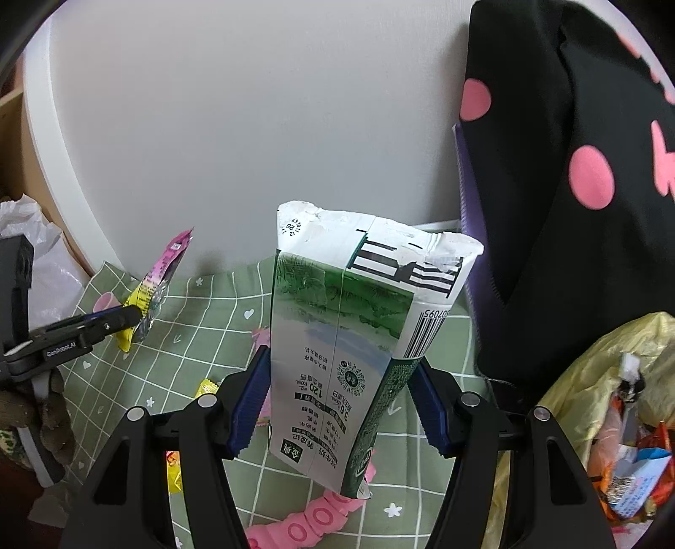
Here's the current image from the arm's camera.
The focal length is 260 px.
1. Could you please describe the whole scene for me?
A gripper with blue pads holds a carton above a cloth, with a pink object lying below and small wrappers nearby. On the left, a second gripper holds a colourful wrapper. A dark fabric item stands on the right, next to a yellow bag full of assorted packaging.
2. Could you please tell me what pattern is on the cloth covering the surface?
The cloth has a grid of white lines with small white hearts and flowers on green.
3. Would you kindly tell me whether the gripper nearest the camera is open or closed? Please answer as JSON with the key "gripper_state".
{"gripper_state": "closed around an object"}
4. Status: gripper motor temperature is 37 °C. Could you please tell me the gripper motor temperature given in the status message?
The gripper motor temperature is 37 °C.
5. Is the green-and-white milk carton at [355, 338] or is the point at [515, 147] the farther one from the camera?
the point at [515, 147]
